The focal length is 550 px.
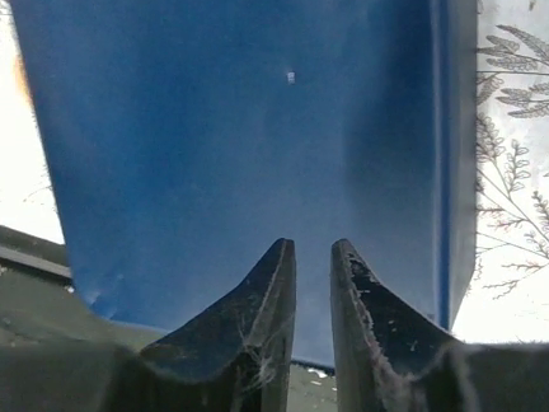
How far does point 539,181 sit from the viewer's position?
0.221 meters

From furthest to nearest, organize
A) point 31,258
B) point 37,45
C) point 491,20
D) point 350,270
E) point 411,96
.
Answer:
1. point 31,258
2. point 37,45
3. point 491,20
4. point 411,96
5. point 350,270

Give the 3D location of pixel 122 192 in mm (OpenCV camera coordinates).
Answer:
(-65, -6, 242)

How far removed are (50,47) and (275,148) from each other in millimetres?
106

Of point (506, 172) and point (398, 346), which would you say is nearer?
point (398, 346)

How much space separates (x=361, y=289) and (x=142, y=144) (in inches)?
5.77

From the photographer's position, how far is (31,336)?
46.1cm

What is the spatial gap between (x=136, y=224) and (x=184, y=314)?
4.6 centimetres

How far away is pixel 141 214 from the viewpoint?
0.792 ft

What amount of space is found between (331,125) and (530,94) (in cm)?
8.8

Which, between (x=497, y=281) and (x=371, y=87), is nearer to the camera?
(x=371, y=87)

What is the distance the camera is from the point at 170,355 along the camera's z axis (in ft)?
0.249

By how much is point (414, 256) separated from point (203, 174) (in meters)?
0.087

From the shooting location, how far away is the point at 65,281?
412 mm

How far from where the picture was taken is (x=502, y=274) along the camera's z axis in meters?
0.245

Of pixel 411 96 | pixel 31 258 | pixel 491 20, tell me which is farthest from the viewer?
pixel 31 258

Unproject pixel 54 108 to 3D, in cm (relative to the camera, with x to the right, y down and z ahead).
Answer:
(-9.4, -4.2, 24.2)

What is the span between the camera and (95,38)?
0.217 metres

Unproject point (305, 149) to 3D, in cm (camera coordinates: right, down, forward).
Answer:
(1.1, -2.0, 19.4)

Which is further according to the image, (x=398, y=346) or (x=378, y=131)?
(x=378, y=131)

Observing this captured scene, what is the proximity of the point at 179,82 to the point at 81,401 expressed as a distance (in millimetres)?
185

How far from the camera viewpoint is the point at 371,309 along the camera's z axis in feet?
0.305

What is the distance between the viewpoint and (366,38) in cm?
16.9
